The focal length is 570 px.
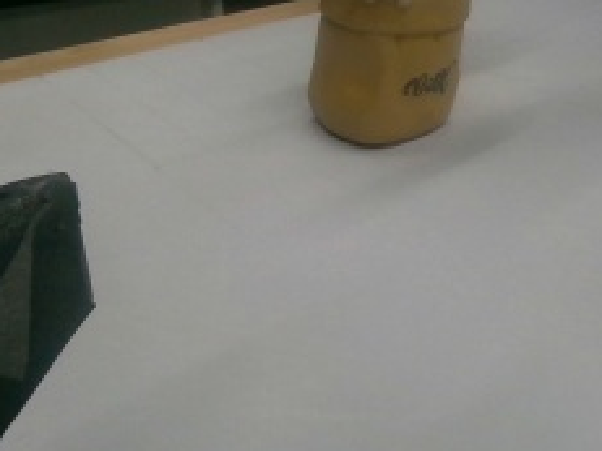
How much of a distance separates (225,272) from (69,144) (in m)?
0.137

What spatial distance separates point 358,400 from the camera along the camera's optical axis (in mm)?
171

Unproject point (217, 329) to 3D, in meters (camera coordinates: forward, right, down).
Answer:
(0.195, -0.028, 0.036)

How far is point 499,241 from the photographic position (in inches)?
9.27

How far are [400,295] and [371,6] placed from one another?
137 mm

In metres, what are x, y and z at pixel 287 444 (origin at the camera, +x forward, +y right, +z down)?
(0.159, -0.003, 0.062)

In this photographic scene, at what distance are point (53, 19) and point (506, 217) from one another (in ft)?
5.335

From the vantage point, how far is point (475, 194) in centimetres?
26.5

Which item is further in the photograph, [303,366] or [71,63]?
[71,63]

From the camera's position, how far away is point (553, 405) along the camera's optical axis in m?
0.168

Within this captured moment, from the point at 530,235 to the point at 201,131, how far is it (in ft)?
0.589

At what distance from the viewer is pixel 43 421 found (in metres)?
0.167

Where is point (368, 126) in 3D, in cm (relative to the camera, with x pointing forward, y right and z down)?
(29.0, 3.5, -5.1)

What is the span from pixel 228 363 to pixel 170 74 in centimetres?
25.6

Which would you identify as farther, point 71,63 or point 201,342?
point 71,63

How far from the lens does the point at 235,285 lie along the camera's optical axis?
0.701 ft

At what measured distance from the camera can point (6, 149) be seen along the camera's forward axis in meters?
0.296

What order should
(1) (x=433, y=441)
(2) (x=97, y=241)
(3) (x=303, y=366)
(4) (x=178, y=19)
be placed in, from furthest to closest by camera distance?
(4) (x=178, y=19) > (2) (x=97, y=241) > (3) (x=303, y=366) > (1) (x=433, y=441)

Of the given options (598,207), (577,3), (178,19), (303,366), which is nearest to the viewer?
(303,366)

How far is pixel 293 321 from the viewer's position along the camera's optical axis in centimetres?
19.8

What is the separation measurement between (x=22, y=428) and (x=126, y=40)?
1.176 feet

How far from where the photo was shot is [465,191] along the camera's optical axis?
26.7 centimetres

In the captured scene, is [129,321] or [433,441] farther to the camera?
[129,321]
